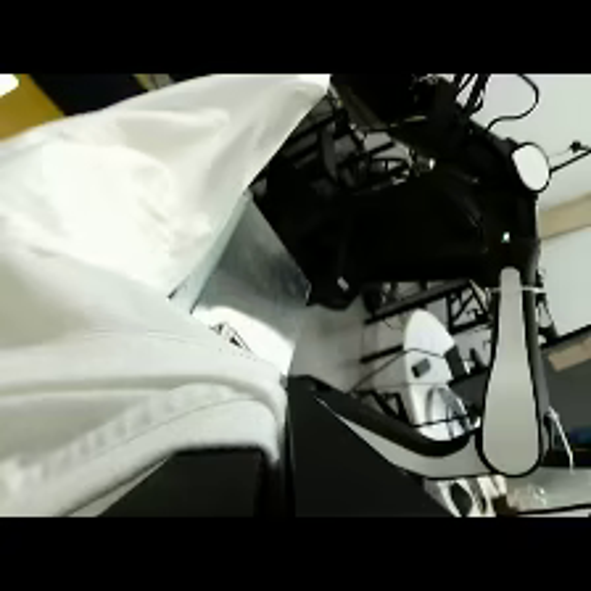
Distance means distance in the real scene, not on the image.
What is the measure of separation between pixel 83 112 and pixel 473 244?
131.6 cm

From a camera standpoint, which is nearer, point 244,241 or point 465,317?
point 244,241

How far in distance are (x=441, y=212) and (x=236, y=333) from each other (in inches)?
42.60

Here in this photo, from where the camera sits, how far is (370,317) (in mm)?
3454

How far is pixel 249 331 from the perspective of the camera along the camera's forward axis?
1019mm

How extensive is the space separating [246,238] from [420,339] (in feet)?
2.94

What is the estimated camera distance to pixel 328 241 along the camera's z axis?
2.00 meters

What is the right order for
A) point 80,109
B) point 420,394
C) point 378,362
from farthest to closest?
point 378,362 > point 420,394 > point 80,109

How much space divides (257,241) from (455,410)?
3.148 feet

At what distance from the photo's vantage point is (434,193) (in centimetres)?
182.1

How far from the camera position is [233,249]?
42.34 inches

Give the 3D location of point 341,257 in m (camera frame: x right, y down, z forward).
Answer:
(0.207, -0.151, 1.982)

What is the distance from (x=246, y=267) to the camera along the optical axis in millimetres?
1092

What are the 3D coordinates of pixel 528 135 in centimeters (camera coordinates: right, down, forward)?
(166.7, -111.7, 416.0)

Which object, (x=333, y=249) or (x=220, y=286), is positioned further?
(x=333, y=249)

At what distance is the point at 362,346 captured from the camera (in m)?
3.22

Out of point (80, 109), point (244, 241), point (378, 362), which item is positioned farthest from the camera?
point (378, 362)

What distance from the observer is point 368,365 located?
10.391ft

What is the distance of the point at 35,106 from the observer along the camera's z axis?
77.2 centimetres

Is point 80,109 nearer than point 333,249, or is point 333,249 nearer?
point 80,109

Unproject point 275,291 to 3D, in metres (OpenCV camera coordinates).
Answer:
(0.000, -0.025, 1.156)

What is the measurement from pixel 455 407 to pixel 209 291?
111.4cm

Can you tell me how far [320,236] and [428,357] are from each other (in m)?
0.50
